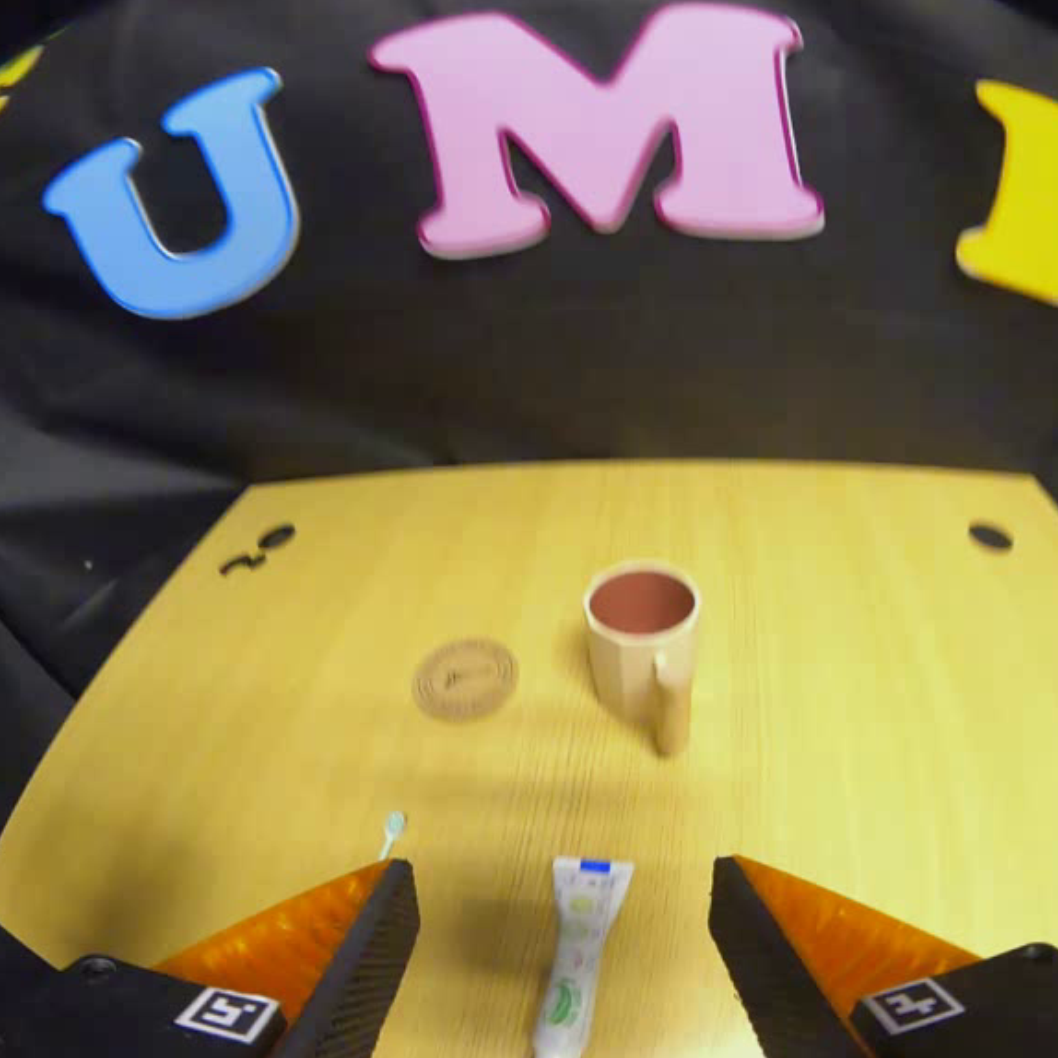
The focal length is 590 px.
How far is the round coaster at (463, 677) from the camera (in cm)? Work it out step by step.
Physical size ≈ 9.2 cm
Opposite edges: (413, 680), (517, 680)
Size in the image = 517 - 413 = 104 px
Depth = focal length · physical size / size in the image = 590 · 9.2 / 104 = 52.2 cm
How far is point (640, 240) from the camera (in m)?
0.435
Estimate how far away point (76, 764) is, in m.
0.468
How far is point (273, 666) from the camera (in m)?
0.539
